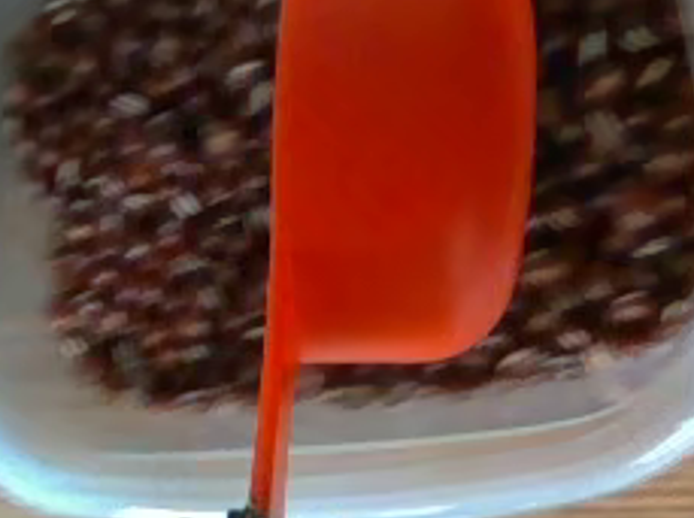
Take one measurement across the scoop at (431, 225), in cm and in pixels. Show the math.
True size ~ 2.7 cm
Edges: (273, 216), (521, 231)
Size in pixels = sqrt((521 - 273)**2 + (231 - 216)**2) = 248 px
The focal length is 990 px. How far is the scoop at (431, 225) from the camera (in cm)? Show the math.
Distance = focal length * true size / size in pixels = 990 * 2.7 / 248 = 10.8 cm
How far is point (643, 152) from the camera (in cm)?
15.3
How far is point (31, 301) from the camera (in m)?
0.205
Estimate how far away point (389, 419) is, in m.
0.169
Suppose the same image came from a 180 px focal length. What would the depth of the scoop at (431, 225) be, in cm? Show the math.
Distance = focal length * true size / size in pixels = 180 * 2.7 / 248 = 2.0 cm
